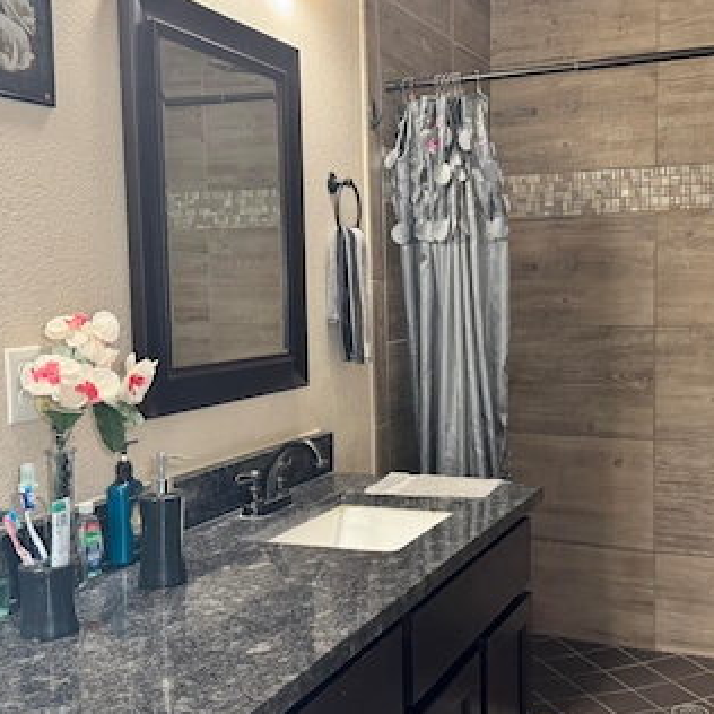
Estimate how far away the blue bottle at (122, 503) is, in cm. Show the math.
Opposite edges: (126, 452), (117, 568)
True size across the line of sight ≈ 19.9 cm
Size in the image = sqrt((126 - 117)^2 + (568 - 452)^2) = 116 px
Focal length ≈ 1010 px
Depth = focal length * true size / size in the image = 1010 * 19.9 / 116 = 173.3 cm
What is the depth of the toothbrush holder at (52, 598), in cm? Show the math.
Opposite edges: (48, 565), (48, 642)
True size across the line of sight ≈ 10.5 cm
Size in the image = 642 - 565 = 77 px
Depth = focal length * true size / size in the image = 1010 * 10.5 / 77 = 137.7 cm
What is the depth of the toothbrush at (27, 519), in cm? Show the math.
Opposite edges: (23, 483), (41, 561)
True size across the line of sight ≈ 12.1 cm
Size in the image = sqrt((41 - 23)^2 + (561 - 483)^2) = 80 px
Depth = focal length * true size / size in the image = 1010 * 12.1 / 80 = 152.8 cm
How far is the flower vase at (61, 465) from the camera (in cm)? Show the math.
Opposite edges: (61, 430), (61, 499)
True size across the line of sight ≈ 11.2 cm
Size in the image = 499 - 430 = 69 px
Depth = focal length * true size / size in the image = 1010 * 11.2 / 69 = 163.9 cm
